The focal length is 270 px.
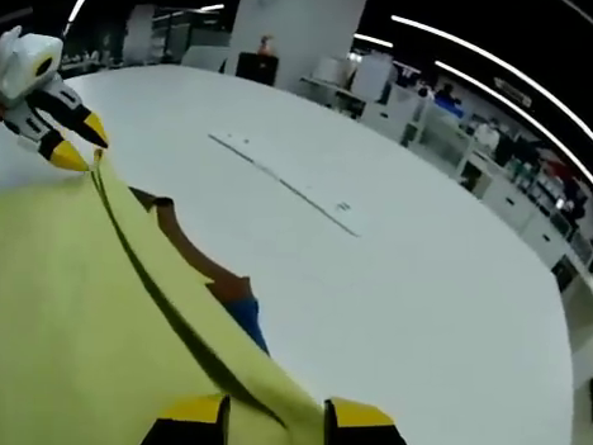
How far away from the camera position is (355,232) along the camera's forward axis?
29.8cm

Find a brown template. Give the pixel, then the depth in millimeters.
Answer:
[185, 240], 207 millimeters

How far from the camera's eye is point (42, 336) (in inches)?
3.90

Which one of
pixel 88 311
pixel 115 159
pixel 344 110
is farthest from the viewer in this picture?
pixel 344 110

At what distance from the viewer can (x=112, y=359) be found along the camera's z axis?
107mm

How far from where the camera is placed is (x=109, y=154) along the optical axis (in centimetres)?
31.0

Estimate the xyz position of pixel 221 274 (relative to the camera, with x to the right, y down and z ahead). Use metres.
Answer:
(-0.055, 0.037, 0.188)

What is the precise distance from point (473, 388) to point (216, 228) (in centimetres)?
28.0

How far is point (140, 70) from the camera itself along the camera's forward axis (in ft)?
3.943

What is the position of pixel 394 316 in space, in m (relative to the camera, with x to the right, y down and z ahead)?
(0.087, 0.077, 0.212)

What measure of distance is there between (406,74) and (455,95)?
181.1cm

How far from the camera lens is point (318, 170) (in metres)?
0.411

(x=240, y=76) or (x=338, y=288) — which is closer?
(x=338, y=288)

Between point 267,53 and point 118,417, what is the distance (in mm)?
2902

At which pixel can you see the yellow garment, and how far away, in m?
(66, 316), 0.116 m

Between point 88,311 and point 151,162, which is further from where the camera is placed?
point 151,162

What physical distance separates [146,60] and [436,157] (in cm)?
497.3

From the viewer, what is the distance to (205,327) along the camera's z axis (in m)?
0.142

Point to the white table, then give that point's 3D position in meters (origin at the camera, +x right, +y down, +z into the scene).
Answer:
(421,316), at (0.119, 0.082, 0.222)

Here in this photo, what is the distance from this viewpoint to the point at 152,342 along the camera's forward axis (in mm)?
123
